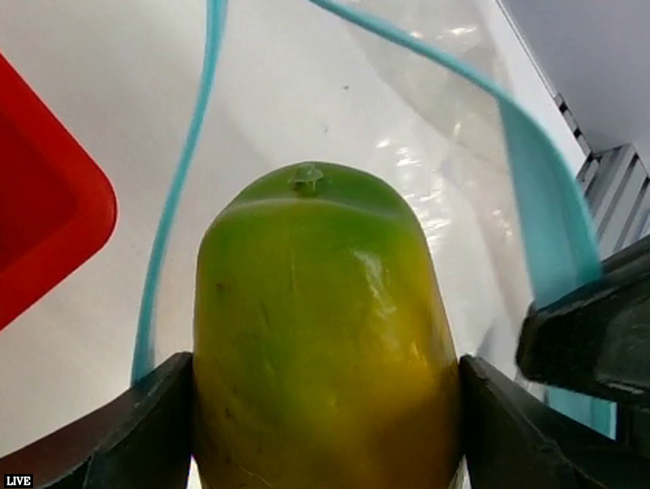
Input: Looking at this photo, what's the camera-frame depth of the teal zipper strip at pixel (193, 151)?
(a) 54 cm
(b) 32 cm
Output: (b) 32 cm
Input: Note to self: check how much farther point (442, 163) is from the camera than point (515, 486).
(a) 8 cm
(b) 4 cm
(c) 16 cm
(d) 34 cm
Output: (d) 34 cm
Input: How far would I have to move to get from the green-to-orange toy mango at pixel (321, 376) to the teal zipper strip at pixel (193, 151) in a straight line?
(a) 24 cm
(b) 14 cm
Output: (a) 24 cm
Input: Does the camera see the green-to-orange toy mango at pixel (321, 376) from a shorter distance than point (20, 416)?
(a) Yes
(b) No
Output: (a) Yes
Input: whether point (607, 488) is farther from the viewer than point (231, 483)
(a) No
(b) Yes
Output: (a) No
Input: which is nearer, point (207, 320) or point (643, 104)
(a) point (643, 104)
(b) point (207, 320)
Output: (b) point (207, 320)
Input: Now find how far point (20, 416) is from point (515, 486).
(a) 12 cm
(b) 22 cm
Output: (b) 22 cm
